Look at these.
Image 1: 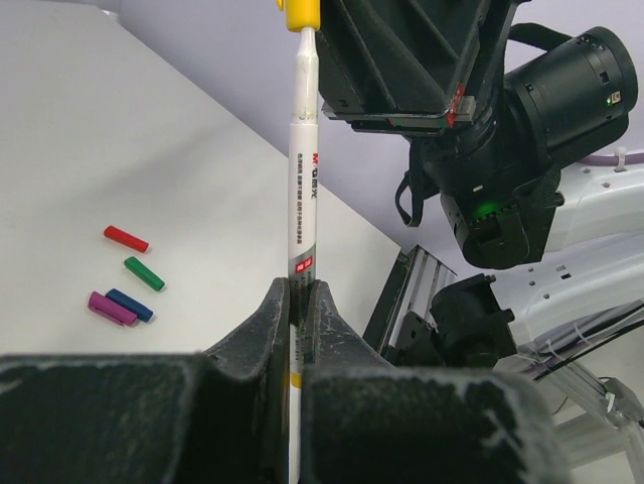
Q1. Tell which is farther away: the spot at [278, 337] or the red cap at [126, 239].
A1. The red cap at [126, 239].

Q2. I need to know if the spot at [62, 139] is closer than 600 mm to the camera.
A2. Yes.

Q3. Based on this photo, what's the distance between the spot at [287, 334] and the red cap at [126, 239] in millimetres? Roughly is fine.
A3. 352 mm.

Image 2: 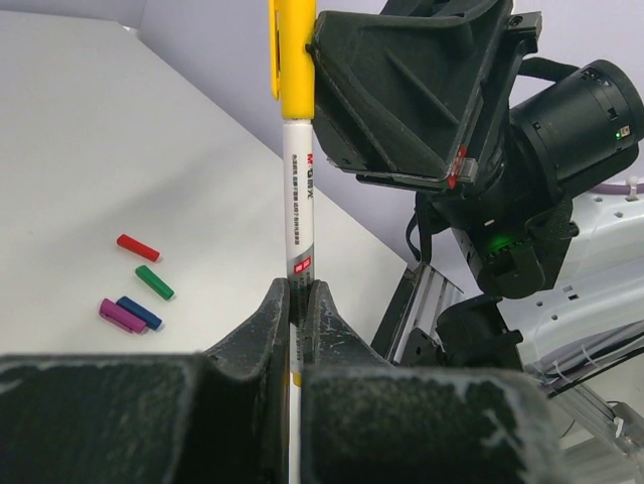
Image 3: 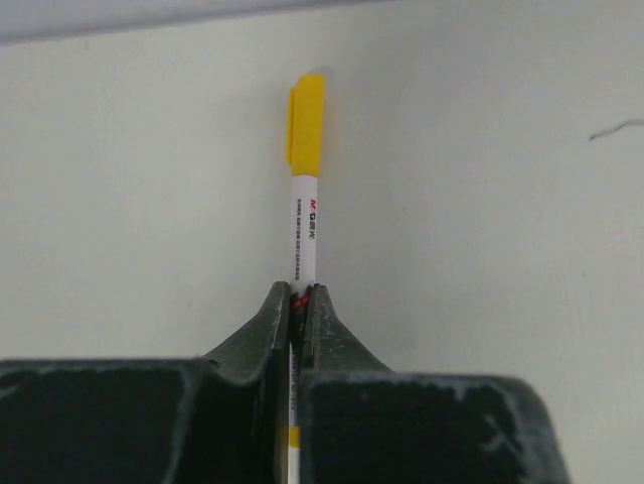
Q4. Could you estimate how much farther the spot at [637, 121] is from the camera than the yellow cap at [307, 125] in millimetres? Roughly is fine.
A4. 26 mm.

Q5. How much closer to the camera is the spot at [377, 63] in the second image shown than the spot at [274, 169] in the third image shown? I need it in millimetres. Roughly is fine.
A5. 31 mm.

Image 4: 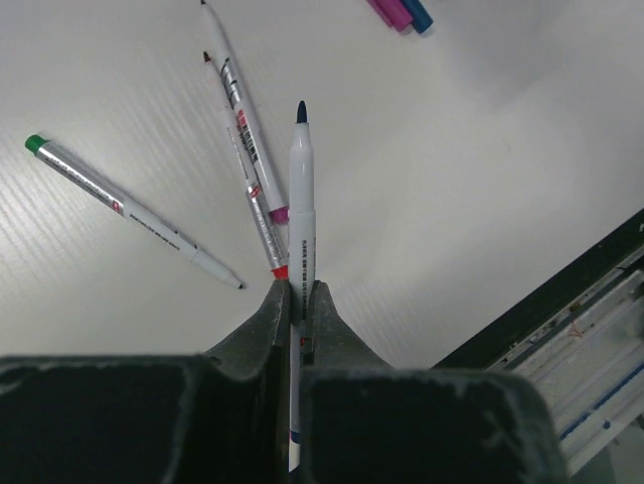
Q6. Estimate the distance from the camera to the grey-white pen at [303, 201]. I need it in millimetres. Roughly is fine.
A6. 128 mm.

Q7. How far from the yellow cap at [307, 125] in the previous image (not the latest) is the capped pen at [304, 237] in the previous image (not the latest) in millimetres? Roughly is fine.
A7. 39 mm.

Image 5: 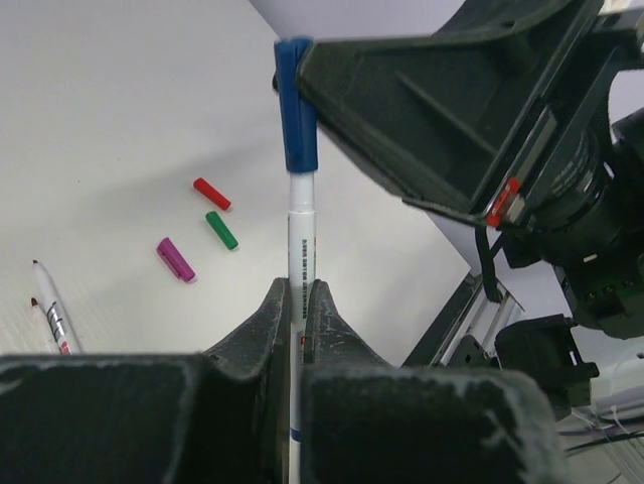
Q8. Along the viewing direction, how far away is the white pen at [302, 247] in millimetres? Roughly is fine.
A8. 133 mm.

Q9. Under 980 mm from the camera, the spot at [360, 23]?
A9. Yes.

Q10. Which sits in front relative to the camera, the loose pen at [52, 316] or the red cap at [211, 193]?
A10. The loose pen.

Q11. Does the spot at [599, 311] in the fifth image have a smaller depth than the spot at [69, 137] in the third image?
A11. No.

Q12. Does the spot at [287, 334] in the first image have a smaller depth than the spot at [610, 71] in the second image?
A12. Yes.

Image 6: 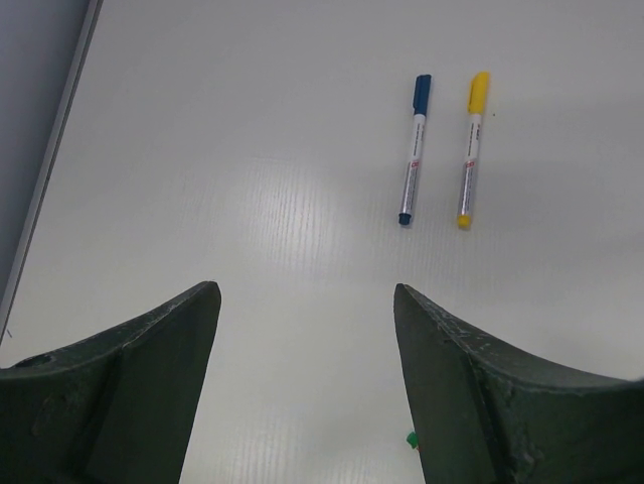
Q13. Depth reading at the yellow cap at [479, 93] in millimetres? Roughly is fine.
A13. 340 mm.

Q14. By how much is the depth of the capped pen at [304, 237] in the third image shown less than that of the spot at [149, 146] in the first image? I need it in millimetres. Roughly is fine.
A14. 378 mm.

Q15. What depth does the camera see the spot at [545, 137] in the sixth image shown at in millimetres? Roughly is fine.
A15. 330 mm.

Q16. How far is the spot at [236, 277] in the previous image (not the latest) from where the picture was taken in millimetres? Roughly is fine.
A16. 373 mm.

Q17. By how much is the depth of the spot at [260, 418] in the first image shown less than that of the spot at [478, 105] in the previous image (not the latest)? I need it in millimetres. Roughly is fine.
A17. 98 mm.

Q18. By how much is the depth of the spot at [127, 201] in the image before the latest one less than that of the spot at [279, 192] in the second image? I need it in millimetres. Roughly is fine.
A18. 281 mm.

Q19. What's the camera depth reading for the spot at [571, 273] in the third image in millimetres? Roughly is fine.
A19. 164 mm.

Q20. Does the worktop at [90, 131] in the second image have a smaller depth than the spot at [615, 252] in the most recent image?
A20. No.

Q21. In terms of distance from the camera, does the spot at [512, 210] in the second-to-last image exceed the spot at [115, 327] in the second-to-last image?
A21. No.

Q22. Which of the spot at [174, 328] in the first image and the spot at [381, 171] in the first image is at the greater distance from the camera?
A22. The spot at [381, 171] in the first image.

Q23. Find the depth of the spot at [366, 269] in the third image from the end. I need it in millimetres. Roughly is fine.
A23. 242 mm.

